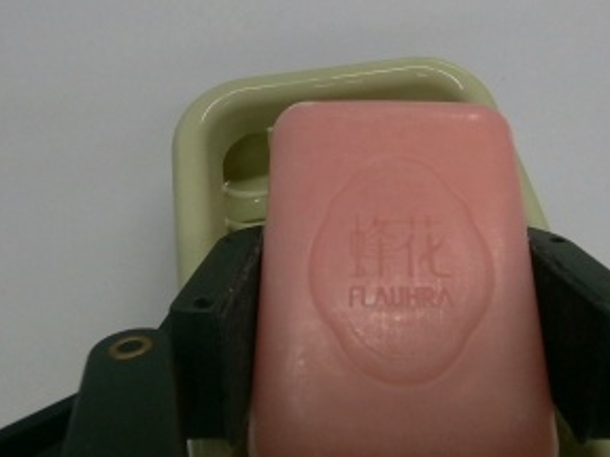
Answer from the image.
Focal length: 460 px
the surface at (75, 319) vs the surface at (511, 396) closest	the surface at (511, 396)
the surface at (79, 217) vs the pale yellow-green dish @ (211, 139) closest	the pale yellow-green dish @ (211, 139)
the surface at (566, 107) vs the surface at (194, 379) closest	the surface at (194, 379)
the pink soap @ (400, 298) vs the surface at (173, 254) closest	the pink soap @ (400, 298)
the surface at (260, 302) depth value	8.2 centimeters
